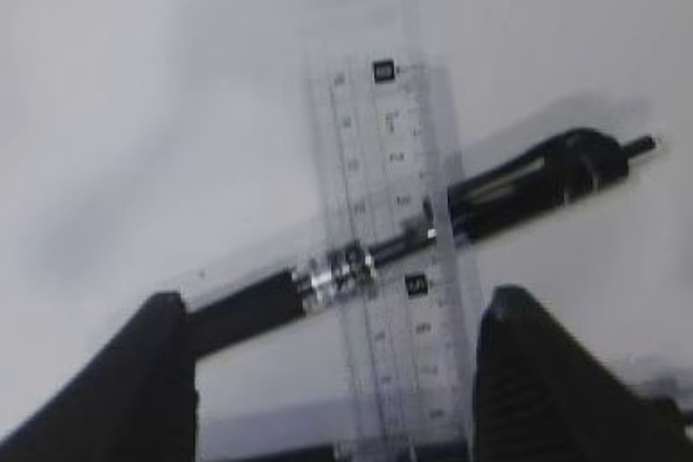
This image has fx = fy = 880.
claw tip to the ruler distance	0.10m
